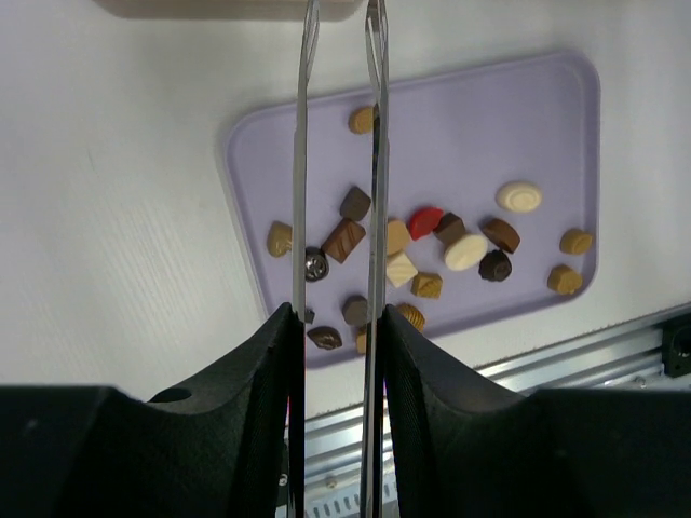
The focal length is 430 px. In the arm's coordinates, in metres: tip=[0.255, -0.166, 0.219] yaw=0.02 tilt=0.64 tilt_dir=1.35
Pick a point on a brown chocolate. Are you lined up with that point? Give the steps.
Brown chocolate: pixel (349, 232)
Going straight down, the gripper lands at: (296, 221)
Offset right in the image ≈ 0.041 m
Offset up in the image ≈ -0.009 m
Image right, in the arm's axes = (cos(yaw), sin(yaw)) = (cos(0.02), sin(0.02)) = (1.000, 0.020)
Image up, in the arm's axes = (-sin(yaw), cos(yaw)) = (-0.020, 1.000)
Move = offset right × image right + offset up × image up = 0.041 × (1.000, 0.020) + (-0.009) × (-0.020, 1.000) = (0.041, -0.008) m
Target = tip + move = (0.255, -0.166) + (0.041, -0.008) = (0.296, -0.174) m
Distance to move = √(0.041² + (-0.008)²) = 0.042 m
Lined up (within 0.02 m)? 0.042 ≥ 0.02, so no
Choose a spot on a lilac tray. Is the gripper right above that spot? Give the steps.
Lilac tray: pixel (476, 130)
Going straight down, the gripper lands at: (296, 221)
Offset right in the image ≈ 0.148 m
Offset up in the image ≈ 0.071 m
Image right, in the arm's axes = (cos(yaw), sin(yaw)) = (cos(0.02), sin(0.02)) = (1.000, 0.020)
Image up, in the arm's axes = (-sin(yaw), cos(yaw)) = (-0.020, 1.000)
Move = offset right × image right + offset up × image up = 0.148 × (1.000, 0.020) + 0.071 × (-0.020, 1.000) = (0.147, 0.074) m
Target = tip + move = (0.255, -0.166) + (0.147, 0.074) = (0.402, -0.092) m
Distance to move = √(0.147² + 0.074²) = 0.165 m
Lined up (within 0.02 m)? 0.165 ≥ 0.02, so no
